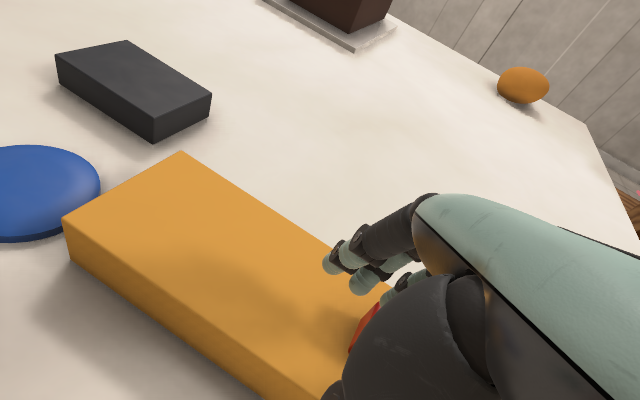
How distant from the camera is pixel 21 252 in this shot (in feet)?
0.80

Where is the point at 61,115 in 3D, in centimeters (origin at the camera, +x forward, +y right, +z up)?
(34.4, -26.0, 8.5)

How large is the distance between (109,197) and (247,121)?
0.24 m

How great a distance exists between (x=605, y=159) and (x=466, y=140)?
387.1cm

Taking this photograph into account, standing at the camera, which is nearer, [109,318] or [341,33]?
[109,318]

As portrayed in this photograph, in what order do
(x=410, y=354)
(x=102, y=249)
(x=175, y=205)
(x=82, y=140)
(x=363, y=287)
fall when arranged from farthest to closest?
(x=82, y=140), (x=175, y=205), (x=102, y=249), (x=363, y=287), (x=410, y=354)

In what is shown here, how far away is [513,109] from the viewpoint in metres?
0.92

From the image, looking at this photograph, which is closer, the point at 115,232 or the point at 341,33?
the point at 115,232

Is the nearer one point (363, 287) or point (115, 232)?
point (363, 287)

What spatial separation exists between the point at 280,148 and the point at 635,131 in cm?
428.1

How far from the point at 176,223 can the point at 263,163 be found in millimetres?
170

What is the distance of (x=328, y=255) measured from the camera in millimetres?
196

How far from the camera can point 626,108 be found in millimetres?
3254

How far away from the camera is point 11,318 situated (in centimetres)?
21.6

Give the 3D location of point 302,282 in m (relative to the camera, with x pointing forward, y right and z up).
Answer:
(0.254, -0.013, -0.061)

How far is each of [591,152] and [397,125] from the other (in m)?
0.66

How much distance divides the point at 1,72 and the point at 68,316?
295 mm

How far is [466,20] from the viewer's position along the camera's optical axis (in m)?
3.42

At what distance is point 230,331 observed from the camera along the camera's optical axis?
21.1 cm

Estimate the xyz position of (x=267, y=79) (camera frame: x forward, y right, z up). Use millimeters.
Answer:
(548, -84, 193)

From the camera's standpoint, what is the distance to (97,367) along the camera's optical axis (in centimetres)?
21.5

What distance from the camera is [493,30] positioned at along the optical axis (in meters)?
3.37

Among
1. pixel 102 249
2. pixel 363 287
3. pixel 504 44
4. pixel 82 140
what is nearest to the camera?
pixel 363 287
